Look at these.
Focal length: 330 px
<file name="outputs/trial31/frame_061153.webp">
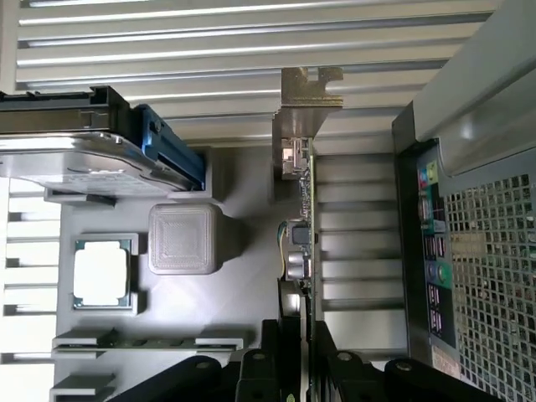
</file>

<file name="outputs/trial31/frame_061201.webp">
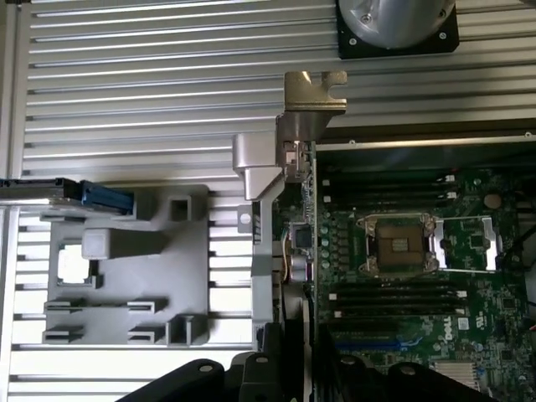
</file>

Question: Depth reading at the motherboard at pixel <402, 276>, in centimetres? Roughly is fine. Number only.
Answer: 40

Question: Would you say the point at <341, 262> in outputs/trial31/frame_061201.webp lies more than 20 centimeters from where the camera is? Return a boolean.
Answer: true

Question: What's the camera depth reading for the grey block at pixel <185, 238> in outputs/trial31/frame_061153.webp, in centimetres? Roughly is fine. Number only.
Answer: 13

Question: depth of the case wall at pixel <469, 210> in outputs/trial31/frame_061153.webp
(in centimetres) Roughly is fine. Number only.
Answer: 18

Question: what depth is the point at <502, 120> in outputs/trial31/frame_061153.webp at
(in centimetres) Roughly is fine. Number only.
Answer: 15

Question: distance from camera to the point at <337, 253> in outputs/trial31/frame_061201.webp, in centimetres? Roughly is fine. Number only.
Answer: 40

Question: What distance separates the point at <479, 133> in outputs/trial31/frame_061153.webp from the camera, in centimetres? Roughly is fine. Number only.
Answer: 20

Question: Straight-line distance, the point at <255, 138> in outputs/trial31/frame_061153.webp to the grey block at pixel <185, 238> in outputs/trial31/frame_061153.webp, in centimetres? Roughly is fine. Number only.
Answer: 17

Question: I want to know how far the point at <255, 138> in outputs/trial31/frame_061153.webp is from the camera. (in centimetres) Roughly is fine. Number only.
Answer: 28

